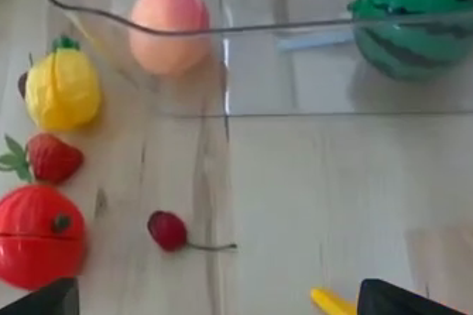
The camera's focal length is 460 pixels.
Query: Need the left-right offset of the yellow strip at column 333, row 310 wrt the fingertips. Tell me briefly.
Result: Estimate: 6.5 cm right.
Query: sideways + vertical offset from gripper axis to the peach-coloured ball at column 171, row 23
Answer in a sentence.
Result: That's 1.5 cm left and 7.1 cm up.
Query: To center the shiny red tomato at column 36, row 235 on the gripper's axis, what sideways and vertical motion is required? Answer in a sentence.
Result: The alignment correction needed for the shiny red tomato at column 36, row 235 in gripper coordinates is 8.7 cm left and 3.7 cm down.
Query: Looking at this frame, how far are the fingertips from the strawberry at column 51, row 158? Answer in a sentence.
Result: The fingertips are 21.1 cm from the strawberry at column 51, row 158.
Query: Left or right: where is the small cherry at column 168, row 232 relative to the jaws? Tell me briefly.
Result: Left, that's it.
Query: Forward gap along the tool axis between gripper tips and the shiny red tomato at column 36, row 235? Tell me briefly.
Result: Looks like 13.0 cm.
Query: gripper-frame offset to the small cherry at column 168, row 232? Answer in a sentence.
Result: The TCP reaches the small cherry at column 168, row 232 after a tool-frame translation of 1.6 cm left, 3.9 cm down and 13.9 cm forward.
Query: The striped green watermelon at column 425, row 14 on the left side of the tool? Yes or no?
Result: No
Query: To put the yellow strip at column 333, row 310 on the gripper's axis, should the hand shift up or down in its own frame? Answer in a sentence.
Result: In the end effector's frame, pointing straight at the yellow strip at column 333, row 310 requires the gripper to move down.
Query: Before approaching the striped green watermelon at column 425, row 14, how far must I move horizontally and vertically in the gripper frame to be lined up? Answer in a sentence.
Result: The in-plane displacement from the gripper axis to the striped green watermelon at column 425, row 14 amounts to 10.3 cm right and 7.2 cm up.
